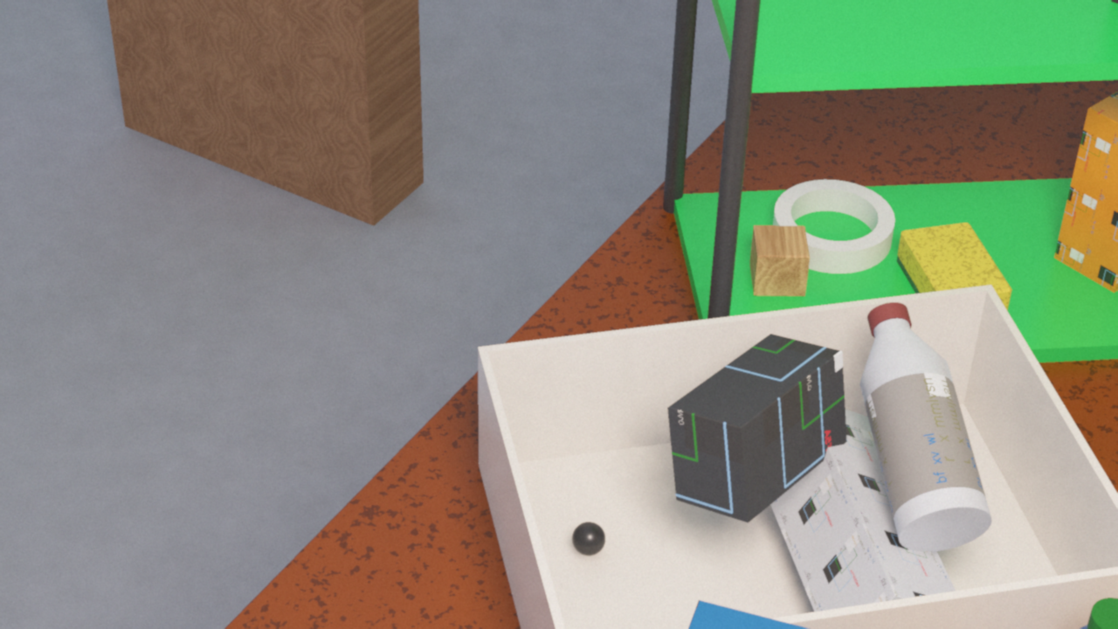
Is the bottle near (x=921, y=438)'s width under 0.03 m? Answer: No.
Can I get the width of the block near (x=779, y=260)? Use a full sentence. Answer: Side to side, the width of the block near (x=779, y=260) is about 0.05 m.
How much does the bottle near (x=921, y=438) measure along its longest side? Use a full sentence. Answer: The length of the bottle near (x=921, y=438) is about 0.18 m.
